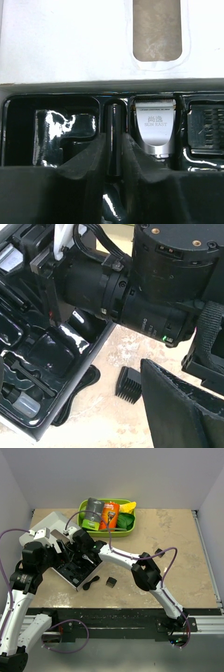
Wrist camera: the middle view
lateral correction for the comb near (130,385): right
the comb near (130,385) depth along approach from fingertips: 4.9 inches
